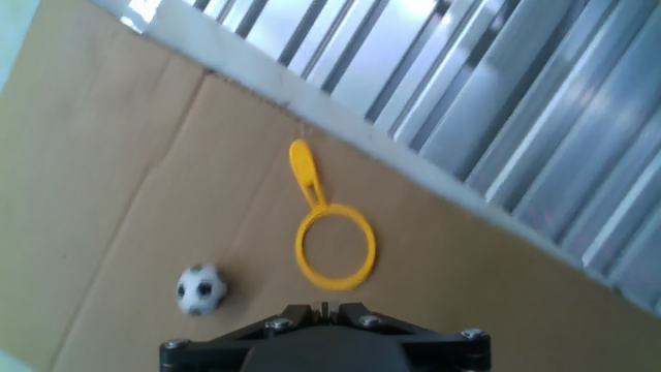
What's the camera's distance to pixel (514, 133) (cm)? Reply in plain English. Relative to the camera, pixel (514, 133) sits at a depth of 33.6 centimetres.
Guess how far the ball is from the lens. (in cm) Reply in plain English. From the lens, the ball is about 33.3 centimetres away.
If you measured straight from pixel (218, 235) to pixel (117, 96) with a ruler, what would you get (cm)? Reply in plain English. A straight line from pixel (218, 235) to pixel (117, 96) would be 13.5 centimetres long.
